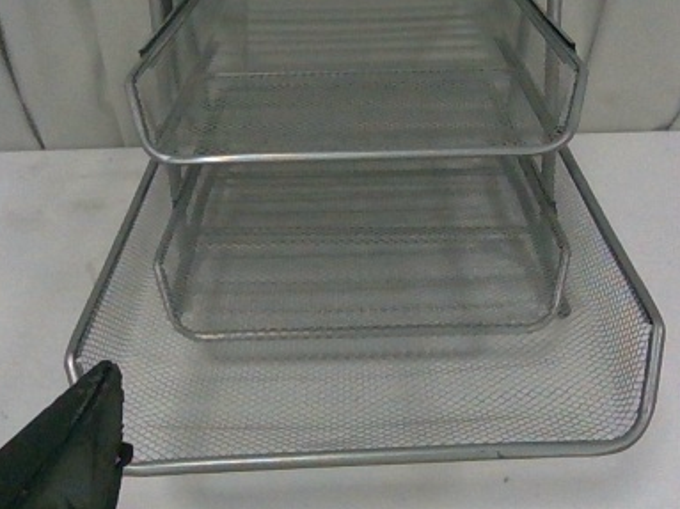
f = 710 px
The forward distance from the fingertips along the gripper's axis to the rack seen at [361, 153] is 10.3 inches.
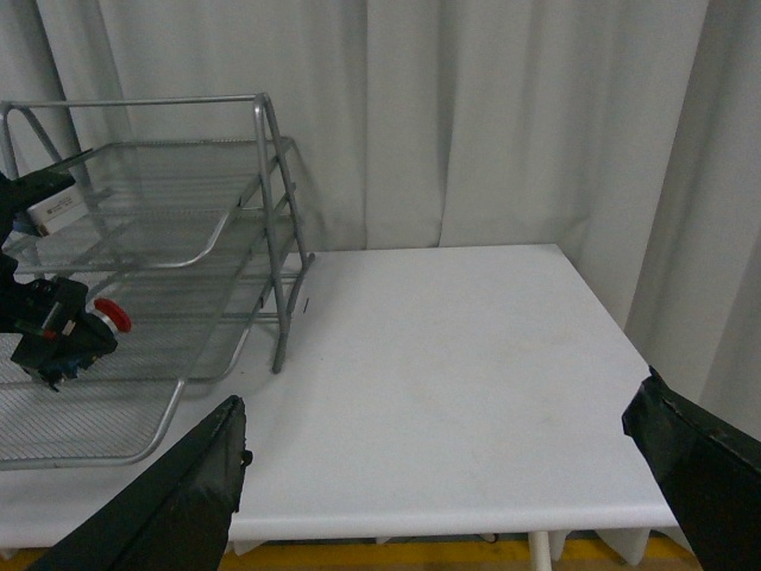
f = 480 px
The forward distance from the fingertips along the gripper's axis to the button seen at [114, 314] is 9.9 inches.
